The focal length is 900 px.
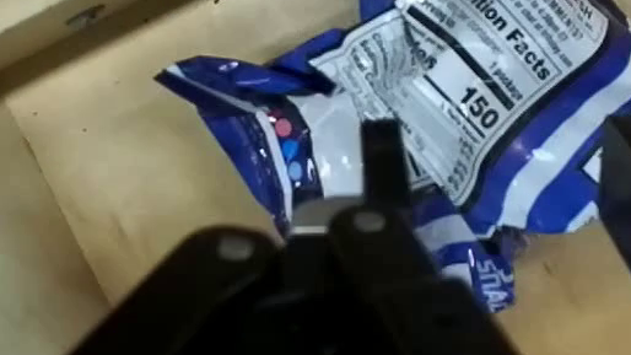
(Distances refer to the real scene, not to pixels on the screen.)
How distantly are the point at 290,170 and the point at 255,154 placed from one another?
1.1 cm

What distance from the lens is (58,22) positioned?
0.810ft

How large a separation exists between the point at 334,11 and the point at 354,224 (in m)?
0.17

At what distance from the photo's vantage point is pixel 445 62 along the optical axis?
0.23 meters

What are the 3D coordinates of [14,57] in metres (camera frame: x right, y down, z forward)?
(-0.093, -0.038, 0.280)

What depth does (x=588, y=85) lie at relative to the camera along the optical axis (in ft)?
0.73

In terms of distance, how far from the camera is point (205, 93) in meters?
0.24

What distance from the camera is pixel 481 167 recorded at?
23.2cm

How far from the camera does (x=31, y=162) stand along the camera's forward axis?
1.069 feet

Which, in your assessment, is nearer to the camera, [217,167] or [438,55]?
[438,55]

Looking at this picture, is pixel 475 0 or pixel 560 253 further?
pixel 560 253

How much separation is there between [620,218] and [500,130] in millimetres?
71

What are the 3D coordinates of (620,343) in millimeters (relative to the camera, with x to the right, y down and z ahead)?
(101, 54, 302)

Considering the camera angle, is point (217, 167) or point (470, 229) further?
point (217, 167)

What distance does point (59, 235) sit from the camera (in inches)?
12.83

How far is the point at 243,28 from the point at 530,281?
0.13 m

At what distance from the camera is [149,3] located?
301 mm

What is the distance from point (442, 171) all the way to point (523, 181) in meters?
0.02

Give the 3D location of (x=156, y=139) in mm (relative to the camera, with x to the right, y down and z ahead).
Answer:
(-55, -14, 316)

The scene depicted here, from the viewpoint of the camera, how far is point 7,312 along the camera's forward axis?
285 millimetres

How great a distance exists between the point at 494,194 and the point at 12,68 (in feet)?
0.59
